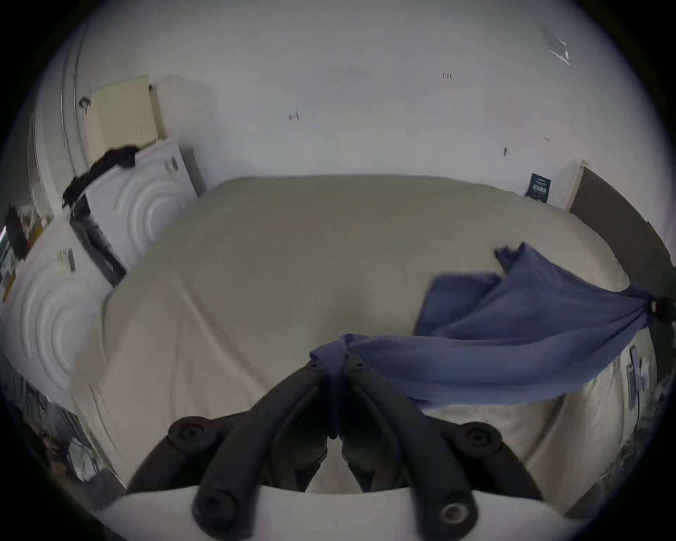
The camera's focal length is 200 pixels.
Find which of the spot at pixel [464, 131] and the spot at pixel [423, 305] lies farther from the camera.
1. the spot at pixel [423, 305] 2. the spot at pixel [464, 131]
2. the spot at pixel [464, 131]
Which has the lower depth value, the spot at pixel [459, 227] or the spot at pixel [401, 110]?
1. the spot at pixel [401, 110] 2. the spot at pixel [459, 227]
2. the spot at pixel [459, 227]
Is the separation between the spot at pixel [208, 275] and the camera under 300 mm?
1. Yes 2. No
2. No
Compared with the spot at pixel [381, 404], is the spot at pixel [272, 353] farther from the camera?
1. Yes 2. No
1. Yes
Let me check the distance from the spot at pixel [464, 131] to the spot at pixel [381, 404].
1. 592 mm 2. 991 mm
2. 991 mm
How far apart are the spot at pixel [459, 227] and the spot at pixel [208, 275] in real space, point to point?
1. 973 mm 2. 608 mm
2. 608 mm
